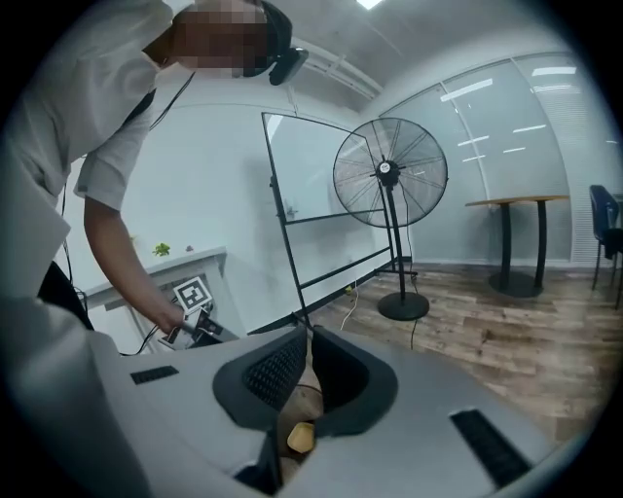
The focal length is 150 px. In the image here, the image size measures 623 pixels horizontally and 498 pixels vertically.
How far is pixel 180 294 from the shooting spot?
243 mm

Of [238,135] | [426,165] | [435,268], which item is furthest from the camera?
[435,268]

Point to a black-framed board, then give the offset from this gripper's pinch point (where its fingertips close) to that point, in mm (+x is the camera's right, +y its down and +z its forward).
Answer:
[291,209], offset (-140, -323, 804)

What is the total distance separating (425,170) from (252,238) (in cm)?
131.4

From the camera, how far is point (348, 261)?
5.339 feet

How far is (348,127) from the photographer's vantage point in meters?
1.73

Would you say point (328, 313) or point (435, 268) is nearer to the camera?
point (328, 313)

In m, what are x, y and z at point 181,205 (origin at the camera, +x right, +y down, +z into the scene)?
(-0.954, -0.333, 0.821)

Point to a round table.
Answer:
[517, 204]

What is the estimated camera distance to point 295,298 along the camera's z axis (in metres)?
1.29

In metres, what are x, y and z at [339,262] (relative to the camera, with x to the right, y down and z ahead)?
(0.262, 0.108, 1.561)

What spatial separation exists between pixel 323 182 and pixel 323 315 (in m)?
1.13

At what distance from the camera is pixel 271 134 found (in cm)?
87.2

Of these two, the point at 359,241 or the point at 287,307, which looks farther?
the point at 359,241

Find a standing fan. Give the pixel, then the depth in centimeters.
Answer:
(389, 175), 86.7 centimeters

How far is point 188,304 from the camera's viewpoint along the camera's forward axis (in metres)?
0.24

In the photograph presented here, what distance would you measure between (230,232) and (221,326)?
0.90 meters

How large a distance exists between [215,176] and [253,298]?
1005 millimetres

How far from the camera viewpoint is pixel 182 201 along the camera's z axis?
2.703ft

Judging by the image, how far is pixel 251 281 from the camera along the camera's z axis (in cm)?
109.8
